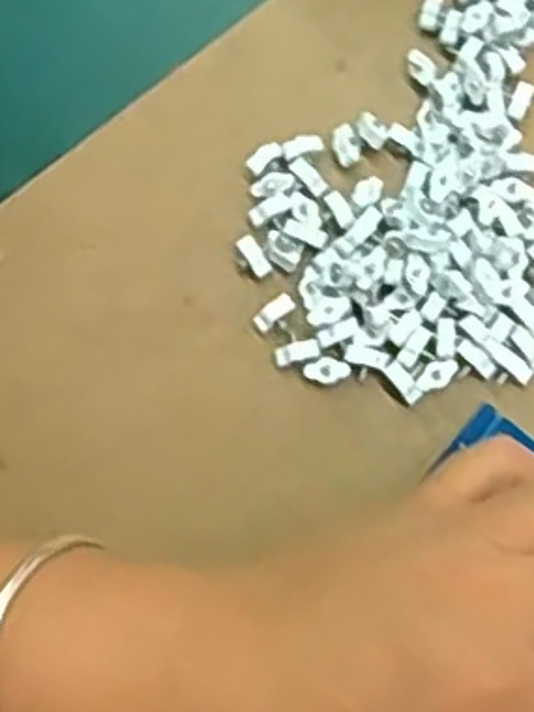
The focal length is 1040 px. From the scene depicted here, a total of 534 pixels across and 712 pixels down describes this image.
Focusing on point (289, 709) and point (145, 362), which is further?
point (145, 362)

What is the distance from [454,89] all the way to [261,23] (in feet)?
0.23

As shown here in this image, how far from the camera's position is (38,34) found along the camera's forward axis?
35.5 cm

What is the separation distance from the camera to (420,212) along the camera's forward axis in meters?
0.32

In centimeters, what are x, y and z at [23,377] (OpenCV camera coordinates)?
(-7.4, 0.6, 33.1)

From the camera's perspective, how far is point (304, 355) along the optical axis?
31.8cm

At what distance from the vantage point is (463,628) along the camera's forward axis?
0.24 metres

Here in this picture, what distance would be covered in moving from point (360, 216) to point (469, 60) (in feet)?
0.21

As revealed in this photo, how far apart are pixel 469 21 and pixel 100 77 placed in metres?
0.12

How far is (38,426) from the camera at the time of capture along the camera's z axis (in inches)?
12.92

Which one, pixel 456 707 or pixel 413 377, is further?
pixel 413 377

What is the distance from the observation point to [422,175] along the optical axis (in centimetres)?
32.2

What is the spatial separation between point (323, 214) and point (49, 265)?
0.09 metres

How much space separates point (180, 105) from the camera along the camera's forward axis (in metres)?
0.34

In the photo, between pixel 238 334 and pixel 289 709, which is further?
pixel 238 334

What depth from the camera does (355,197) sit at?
1.059ft

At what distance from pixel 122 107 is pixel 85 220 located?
4.1 cm

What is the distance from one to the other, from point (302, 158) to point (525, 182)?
7.1 centimetres

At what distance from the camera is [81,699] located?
0.26m

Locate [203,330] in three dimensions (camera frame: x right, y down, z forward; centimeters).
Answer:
(-2.0, -0.8, 32.8)

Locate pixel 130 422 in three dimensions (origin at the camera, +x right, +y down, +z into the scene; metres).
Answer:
(-0.041, 0.020, 0.326)
